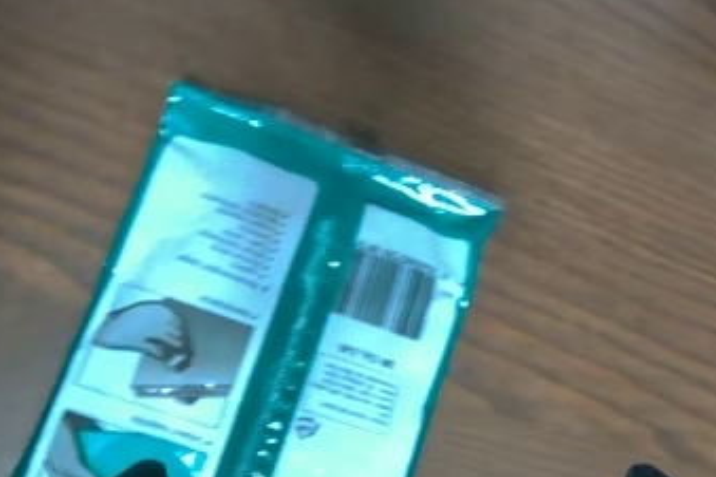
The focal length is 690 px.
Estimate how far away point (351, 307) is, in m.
0.264
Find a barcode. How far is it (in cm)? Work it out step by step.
Location: (389, 285)
Endpoints: (349, 278), (430, 304)
Span in pixels = sqrt((430 - 349)^2 + (304 - 278)^2) = 85 px
True span: about 3.3 cm
Distance from the camera = focal length * true span / span in pixels = 690 * 3.3 / 85 = 26.8 cm
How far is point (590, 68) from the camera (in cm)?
32.5
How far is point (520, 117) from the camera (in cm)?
31.2
